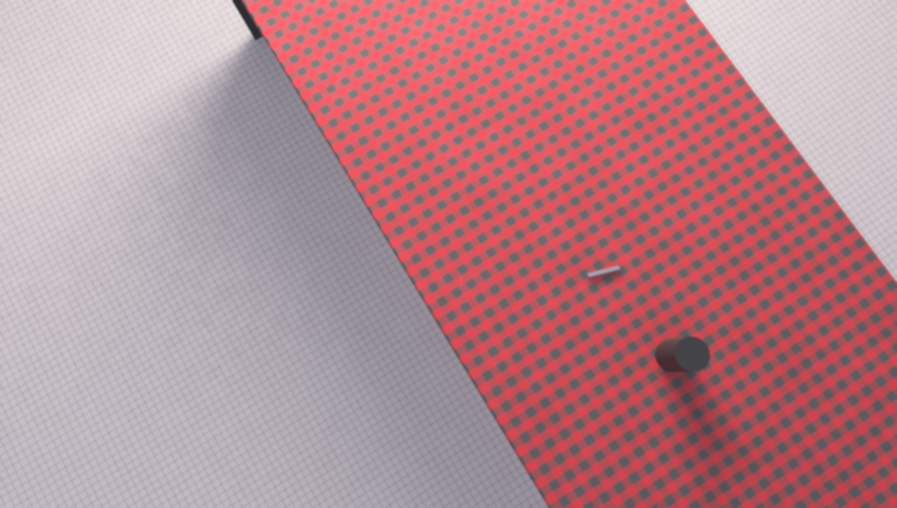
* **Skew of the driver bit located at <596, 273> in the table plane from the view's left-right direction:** 14°
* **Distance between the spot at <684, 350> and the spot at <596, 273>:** 0.150 meters
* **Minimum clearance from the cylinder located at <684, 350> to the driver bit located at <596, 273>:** 0.107 meters
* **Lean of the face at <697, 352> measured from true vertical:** 90°
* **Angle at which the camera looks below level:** 80°
